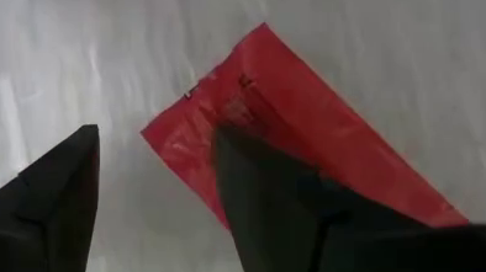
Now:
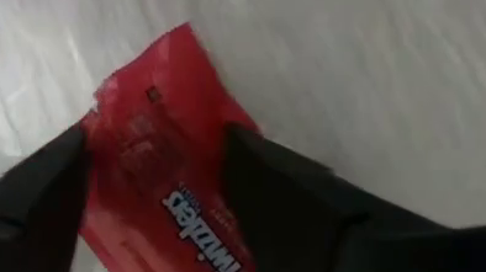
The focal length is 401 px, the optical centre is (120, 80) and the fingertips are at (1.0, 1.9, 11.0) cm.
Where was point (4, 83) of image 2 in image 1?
[21, 81]
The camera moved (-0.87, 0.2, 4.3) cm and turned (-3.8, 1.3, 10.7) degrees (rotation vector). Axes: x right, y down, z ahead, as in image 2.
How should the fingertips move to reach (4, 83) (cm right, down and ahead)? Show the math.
Same point in image 1: (21, 81)
Lens distortion: too large to triangulate
Depth ≈ 10.4 cm
Right of the camera = (x − centre x) × depth ÷ focal length = (4 − 120) × 10.4 ÷ 401 = -3.0 cm
Down from the camera = (y − centre y) × depth ÷ focal length = (83 − 80) × 10.4 ÷ 401 = 0.1 cm
From the fingertips = (right, down, depth) − fingertips = (-3.0, 0.1, 10.4) − (1.0, 1.9, 11.0) = (-4.0, -1.8, -0.6) cm
Would the fingertips close on that exact spot? no
